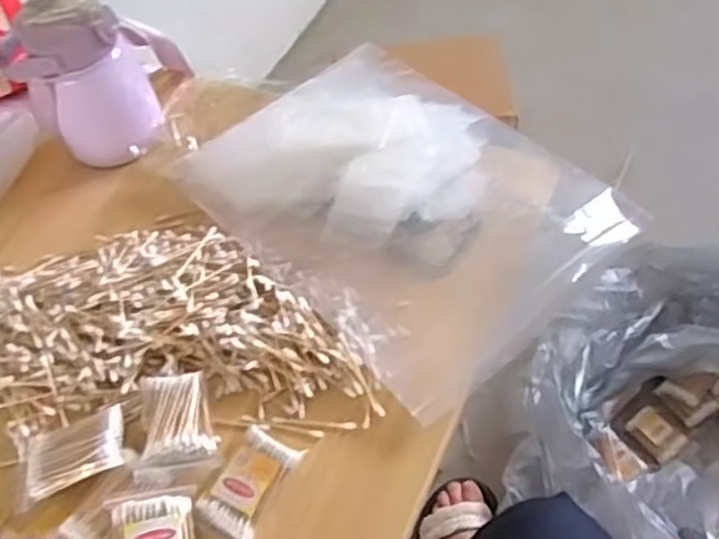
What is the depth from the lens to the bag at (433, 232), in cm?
76.0
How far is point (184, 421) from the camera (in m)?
0.621
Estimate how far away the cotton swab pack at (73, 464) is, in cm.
61.7
